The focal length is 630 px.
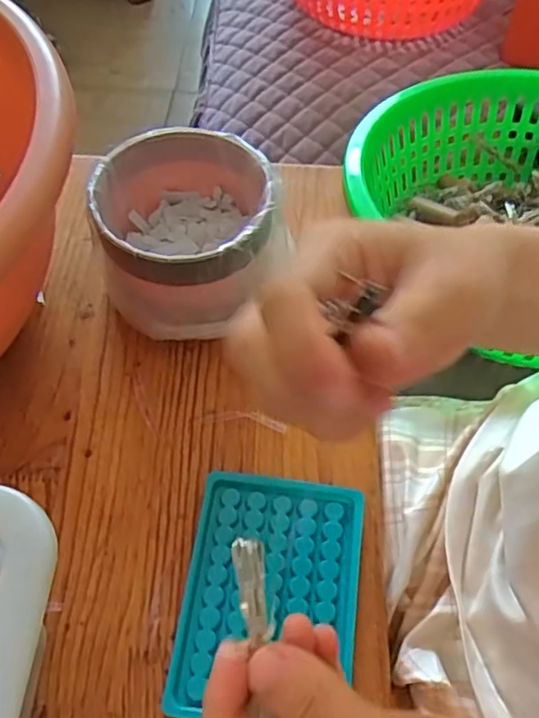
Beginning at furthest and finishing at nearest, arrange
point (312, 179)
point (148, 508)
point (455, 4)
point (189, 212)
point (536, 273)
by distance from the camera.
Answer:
point (455, 4) → point (312, 179) → point (189, 212) → point (148, 508) → point (536, 273)

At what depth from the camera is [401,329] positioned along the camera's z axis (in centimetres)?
16.7

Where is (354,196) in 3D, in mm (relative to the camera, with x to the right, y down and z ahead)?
(68, -132, 508)

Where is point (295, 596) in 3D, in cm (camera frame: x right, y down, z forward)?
(1.5, 13.3, 34.7)

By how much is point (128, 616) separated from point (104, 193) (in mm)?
261

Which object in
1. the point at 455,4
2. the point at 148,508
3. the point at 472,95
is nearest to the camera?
the point at 148,508

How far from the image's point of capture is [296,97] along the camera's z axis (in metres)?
0.702

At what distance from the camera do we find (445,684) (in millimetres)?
335

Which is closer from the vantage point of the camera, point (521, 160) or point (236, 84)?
point (521, 160)

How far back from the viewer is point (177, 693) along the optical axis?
318mm

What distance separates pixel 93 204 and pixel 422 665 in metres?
0.331

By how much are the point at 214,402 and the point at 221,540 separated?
0.094m

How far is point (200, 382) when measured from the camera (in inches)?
16.65

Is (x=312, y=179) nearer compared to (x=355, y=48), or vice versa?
(x=312, y=179)

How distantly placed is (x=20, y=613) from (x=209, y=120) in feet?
2.041

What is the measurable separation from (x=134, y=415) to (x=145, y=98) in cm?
120.7

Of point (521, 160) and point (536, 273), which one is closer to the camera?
point (536, 273)

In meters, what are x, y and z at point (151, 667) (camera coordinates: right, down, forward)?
(-0.063, 0.165, 0.330)

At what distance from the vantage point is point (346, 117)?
688 millimetres

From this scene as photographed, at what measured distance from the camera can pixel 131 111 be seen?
53.23 inches

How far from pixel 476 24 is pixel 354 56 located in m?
0.165

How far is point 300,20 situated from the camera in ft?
2.512

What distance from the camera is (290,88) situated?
2.323 feet
